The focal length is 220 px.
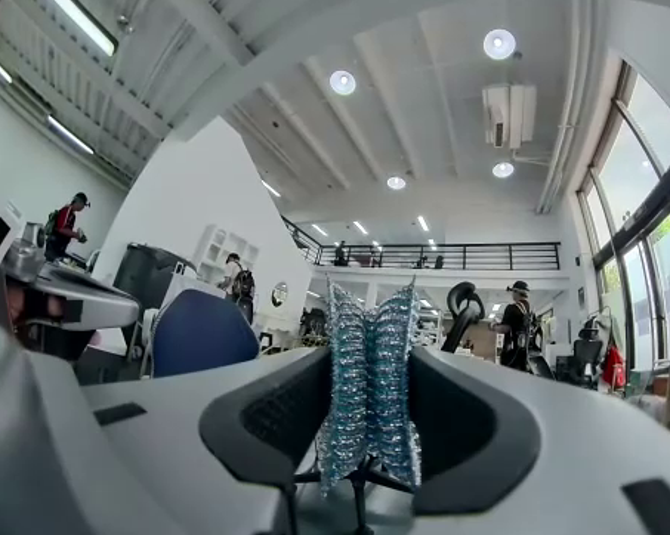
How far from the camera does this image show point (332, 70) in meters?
4.184

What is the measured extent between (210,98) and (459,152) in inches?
227.24

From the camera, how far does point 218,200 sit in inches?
139.84

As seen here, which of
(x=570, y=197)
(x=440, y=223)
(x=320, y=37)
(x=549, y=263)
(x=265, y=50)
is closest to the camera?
(x=320, y=37)

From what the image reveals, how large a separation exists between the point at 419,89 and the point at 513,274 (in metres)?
5.007

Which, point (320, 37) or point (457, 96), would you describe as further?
point (457, 96)

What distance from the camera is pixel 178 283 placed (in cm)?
165.6

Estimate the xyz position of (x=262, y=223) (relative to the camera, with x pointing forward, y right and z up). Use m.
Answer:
(4.438, -1.465, 0.849)

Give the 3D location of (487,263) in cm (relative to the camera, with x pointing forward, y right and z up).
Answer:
(507.2, 397.6, 2.2)

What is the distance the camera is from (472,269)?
16.666 feet

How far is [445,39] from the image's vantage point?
2573mm

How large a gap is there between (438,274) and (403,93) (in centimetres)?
465.3

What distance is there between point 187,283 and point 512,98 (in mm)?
5517

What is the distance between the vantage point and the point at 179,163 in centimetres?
275.0

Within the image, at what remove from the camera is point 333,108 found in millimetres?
5119

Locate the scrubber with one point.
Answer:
[369,374]

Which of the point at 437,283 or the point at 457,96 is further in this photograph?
the point at 437,283

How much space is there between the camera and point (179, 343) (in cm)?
80.8
